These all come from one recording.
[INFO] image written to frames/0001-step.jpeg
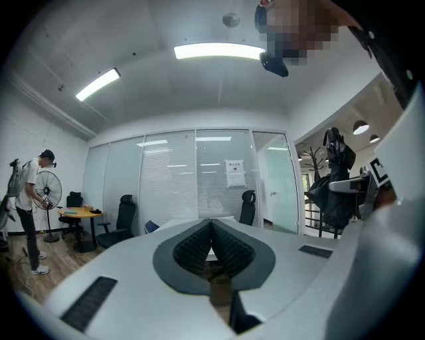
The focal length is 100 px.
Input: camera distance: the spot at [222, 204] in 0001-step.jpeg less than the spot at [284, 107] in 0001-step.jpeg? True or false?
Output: True.
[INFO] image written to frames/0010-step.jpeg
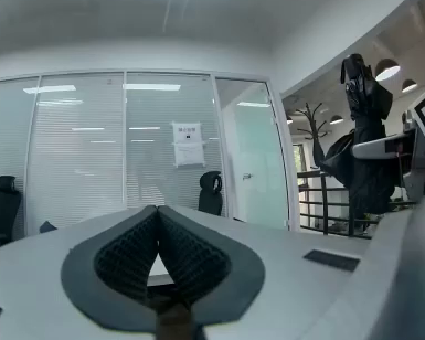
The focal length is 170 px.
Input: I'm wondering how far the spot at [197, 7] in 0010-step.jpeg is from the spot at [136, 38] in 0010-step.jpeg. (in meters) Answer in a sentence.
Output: They're about 1.12 m apart.
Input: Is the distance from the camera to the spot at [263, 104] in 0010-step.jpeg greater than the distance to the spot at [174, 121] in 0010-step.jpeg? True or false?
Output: True.
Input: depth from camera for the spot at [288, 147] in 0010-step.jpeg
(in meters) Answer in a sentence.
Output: I'd say 2.33 m.
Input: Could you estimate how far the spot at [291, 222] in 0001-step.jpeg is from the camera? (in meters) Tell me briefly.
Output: Looks like 1.67 m.
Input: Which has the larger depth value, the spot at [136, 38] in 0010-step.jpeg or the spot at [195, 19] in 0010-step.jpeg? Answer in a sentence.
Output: The spot at [195, 19] in 0010-step.jpeg sits farther back.
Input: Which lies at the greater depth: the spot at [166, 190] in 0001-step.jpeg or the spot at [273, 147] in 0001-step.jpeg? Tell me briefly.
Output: The spot at [273, 147] in 0001-step.jpeg.
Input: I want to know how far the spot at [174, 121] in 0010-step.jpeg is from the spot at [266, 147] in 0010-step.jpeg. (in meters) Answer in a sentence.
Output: They're about 1.33 m apart.
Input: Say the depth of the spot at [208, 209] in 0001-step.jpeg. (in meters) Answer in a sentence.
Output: Its depth is about 1.57 m.
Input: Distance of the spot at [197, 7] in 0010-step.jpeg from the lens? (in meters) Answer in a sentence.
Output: The depth is 1.73 m.
